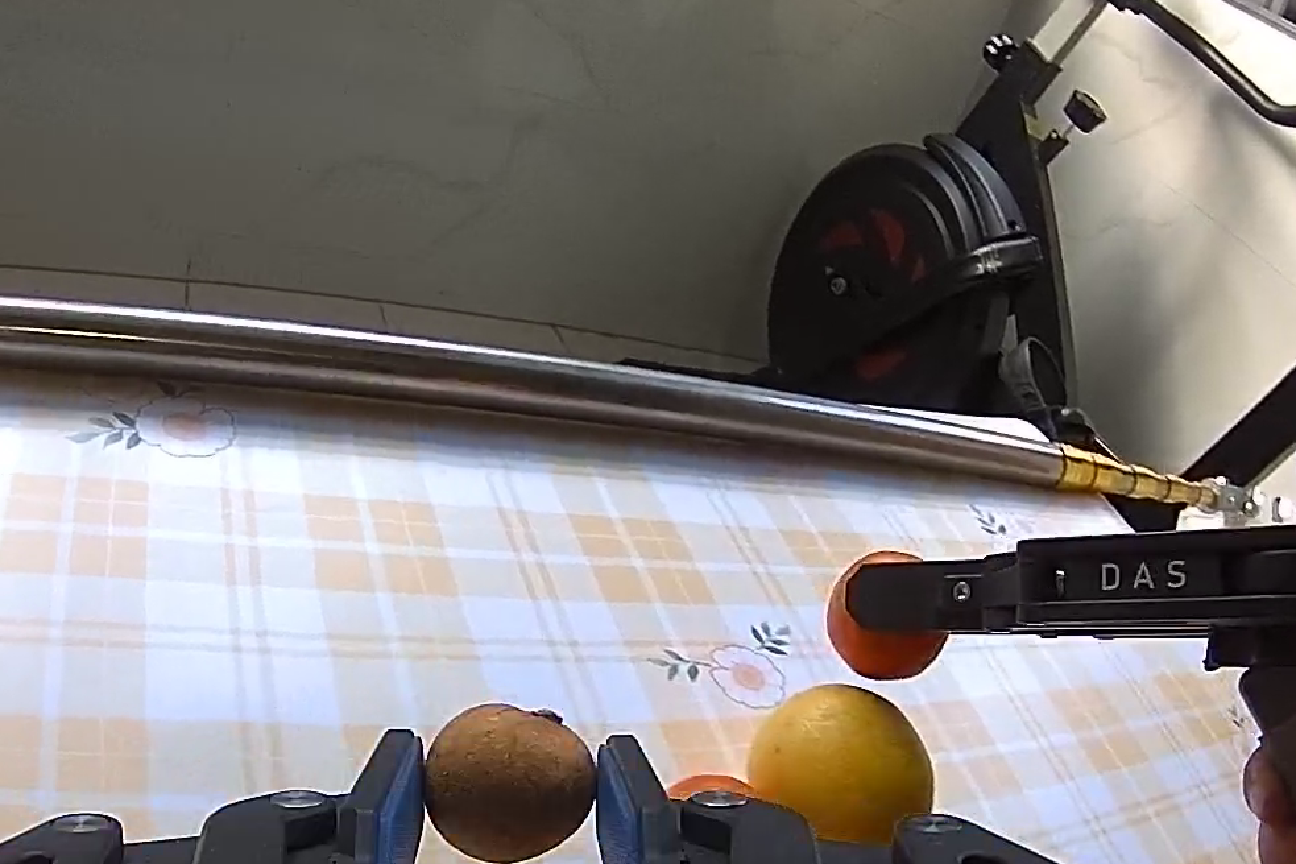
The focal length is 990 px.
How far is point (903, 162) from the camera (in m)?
1.23
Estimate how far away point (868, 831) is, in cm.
25.4
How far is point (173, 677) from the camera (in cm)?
26.9
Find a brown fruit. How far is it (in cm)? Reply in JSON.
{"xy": [510, 782], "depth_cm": 13.3}
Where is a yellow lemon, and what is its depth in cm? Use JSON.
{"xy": [833, 752], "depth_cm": 26.1}
